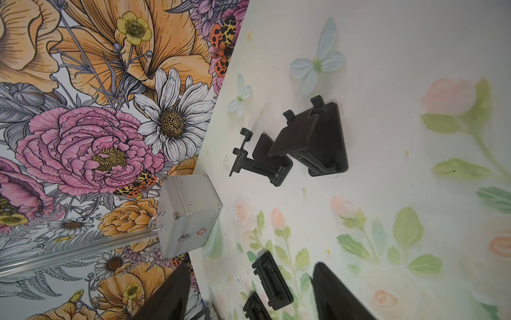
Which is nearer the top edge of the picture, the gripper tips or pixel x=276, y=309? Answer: the gripper tips
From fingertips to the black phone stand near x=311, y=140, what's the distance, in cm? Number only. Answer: 18.3
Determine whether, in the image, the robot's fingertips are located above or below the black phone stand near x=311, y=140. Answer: below
